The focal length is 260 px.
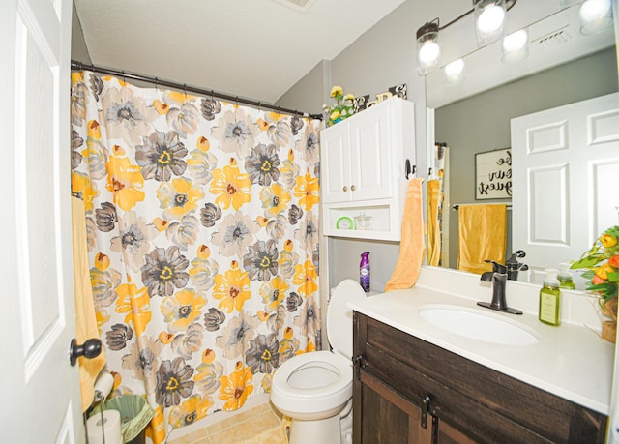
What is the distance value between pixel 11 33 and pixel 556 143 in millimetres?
1509

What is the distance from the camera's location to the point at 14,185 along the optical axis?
1.42ft

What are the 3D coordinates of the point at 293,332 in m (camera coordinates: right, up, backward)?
(-0.13, -0.86, -2.03)

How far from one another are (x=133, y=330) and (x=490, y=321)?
182cm

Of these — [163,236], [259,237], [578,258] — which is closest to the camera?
[578,258]

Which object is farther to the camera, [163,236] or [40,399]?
[163,236]

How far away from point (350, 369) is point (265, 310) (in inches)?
27.8

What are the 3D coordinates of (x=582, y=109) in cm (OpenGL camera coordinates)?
(96, 40, -91)

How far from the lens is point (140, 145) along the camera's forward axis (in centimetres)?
150

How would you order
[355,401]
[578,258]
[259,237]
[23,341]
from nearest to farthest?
[23,341], [578,258], [355,401], [259,237]

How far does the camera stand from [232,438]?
64.6 inches

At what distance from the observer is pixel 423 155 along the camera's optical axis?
141 centimetres

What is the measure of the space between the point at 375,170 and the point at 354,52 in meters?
0.96

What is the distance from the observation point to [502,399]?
0.71 m

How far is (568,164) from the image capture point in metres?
0.94

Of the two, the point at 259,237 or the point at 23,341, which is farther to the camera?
the point at 259,237

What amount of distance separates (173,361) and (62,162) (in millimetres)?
1375

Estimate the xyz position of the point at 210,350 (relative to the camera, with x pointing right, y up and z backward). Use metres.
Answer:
(-0.65, -0.84, -1.70)

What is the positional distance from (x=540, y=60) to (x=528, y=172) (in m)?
0.44

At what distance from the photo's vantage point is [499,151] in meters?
1.12

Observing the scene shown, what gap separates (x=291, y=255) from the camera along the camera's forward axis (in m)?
2.00

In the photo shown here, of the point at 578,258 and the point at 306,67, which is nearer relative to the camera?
the point at 578,258

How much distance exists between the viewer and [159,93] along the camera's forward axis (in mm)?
1534
